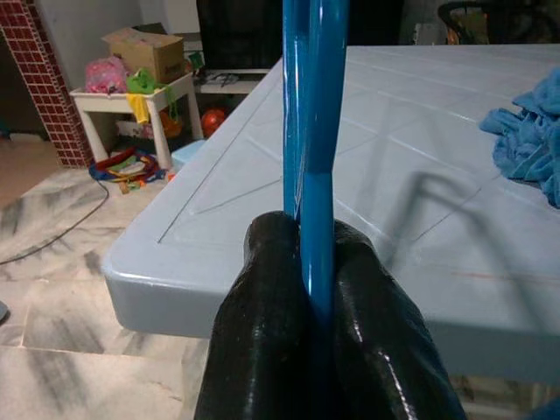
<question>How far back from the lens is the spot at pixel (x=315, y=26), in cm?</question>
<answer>6.8 cm from the camera.</answer>
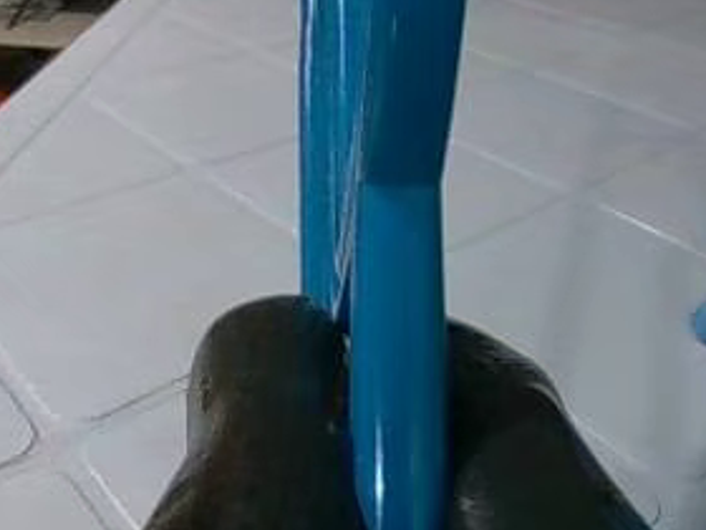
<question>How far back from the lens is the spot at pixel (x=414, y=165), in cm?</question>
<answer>7.3 cm from the camera.</answer>
